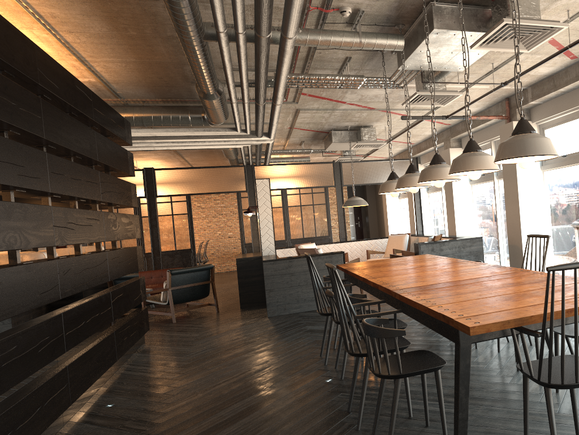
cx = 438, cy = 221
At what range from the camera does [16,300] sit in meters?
2.79

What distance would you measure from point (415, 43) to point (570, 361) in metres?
3.27

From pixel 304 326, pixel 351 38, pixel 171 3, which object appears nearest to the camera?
pixel 171 3

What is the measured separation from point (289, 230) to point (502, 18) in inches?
375

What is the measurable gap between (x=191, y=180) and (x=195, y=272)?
365 centimetres

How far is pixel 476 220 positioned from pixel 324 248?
3441 millimetres

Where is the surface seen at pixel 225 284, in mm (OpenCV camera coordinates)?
(-5172, 1501, 11444)

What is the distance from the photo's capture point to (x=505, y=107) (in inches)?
315

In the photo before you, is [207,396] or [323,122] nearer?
[207,396]

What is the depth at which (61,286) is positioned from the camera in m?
3.42

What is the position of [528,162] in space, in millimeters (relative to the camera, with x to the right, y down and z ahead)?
(495, -329, 2583)

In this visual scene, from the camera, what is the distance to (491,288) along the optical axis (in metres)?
3.03

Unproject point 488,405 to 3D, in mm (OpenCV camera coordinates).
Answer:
(333, 1216, 3122)

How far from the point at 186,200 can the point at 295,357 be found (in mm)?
8107

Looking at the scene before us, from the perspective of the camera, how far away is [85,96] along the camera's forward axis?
432cm

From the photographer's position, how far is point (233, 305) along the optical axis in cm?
818

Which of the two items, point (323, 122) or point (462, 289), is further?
point (323, 122)

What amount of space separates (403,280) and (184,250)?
365 inches

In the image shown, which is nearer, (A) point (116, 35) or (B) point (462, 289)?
(B) point (462, 289)

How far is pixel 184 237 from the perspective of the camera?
11078 mm

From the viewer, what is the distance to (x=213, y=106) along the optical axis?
547cm

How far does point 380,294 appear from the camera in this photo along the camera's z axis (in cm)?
380

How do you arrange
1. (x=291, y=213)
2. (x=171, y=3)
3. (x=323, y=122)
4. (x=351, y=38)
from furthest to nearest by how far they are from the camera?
(x=291, y=213) → (x=323, y=122) → (x=351, y=38) → (x=171, y=3)
